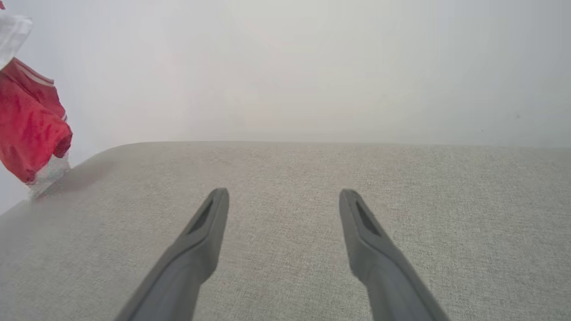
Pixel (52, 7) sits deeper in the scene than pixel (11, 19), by 32 centimetres.
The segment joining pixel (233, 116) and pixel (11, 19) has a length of 41 centimetres.
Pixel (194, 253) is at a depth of 8 centimetres.
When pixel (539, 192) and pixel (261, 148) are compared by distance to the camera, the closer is pixel (539, 192).
